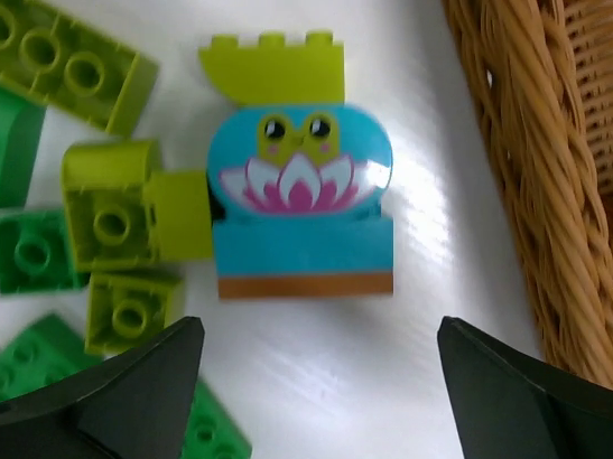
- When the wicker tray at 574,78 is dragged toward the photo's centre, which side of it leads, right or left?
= left
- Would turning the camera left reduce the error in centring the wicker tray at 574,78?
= no
